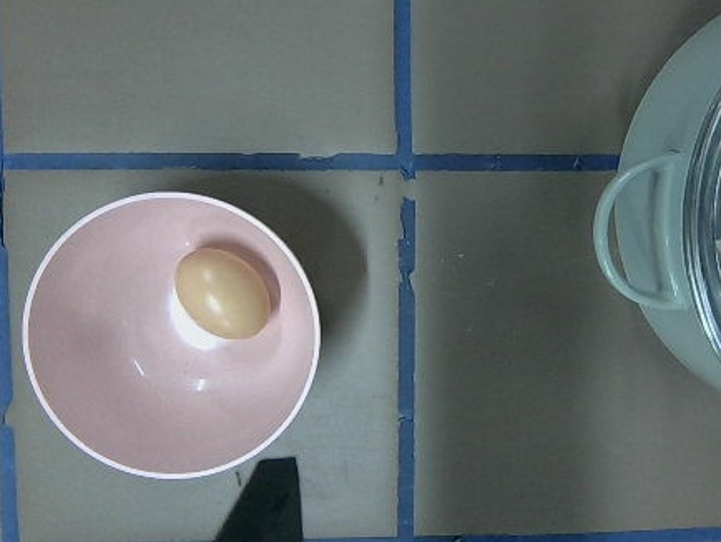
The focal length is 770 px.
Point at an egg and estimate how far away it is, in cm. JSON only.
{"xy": [223, 291], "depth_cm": 42.4}
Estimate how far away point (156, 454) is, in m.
0.406
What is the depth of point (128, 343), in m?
0.449
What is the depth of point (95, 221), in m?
0.389
